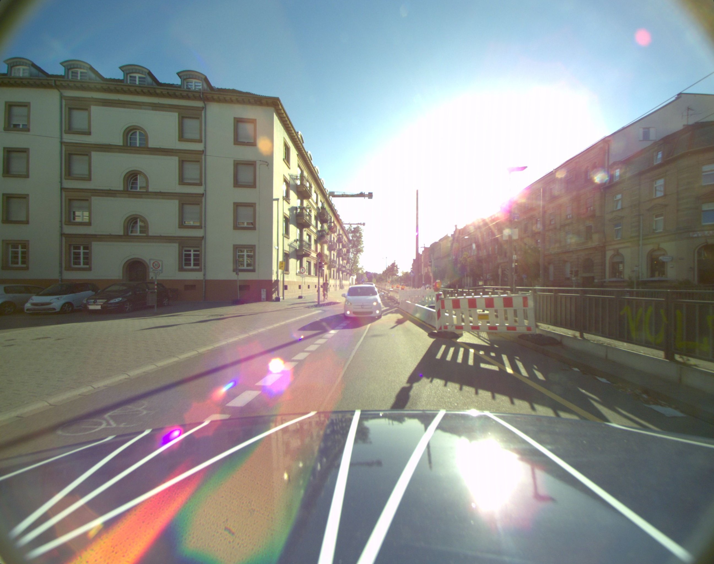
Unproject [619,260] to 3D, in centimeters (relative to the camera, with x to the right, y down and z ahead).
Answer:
(3017, -279, 2892)

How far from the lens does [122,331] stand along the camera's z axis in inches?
341

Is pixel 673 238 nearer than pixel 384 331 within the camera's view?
No

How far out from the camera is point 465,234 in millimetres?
75889

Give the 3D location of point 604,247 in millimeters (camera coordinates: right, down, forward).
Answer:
(30071, -4569, 30614)

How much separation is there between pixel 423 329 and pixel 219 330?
7.30 m

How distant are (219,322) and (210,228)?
1166 cm

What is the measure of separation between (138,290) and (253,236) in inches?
297

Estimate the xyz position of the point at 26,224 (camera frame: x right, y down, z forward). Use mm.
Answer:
(-22703, -4131, 17137)

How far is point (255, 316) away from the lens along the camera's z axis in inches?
498

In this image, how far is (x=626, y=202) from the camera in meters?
28.0

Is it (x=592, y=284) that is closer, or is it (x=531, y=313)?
(x=531, y=313)

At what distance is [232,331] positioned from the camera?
8919mm

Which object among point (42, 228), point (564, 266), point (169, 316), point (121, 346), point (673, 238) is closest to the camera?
point (121, 346)

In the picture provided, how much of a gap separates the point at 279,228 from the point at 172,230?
290 inches

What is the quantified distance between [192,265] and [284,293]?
9.23 m

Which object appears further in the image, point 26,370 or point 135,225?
point 135,225

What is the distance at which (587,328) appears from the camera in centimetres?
478

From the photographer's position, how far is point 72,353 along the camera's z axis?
6104 mm

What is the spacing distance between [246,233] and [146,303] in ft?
24.9

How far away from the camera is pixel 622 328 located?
4.04 metres

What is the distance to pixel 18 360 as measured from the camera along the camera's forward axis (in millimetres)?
5599

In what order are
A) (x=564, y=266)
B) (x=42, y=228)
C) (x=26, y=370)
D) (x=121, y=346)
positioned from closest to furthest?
(x=26, y=370)
(x=121, y=346)
(x=42, y=228)
(x=564, y=266)
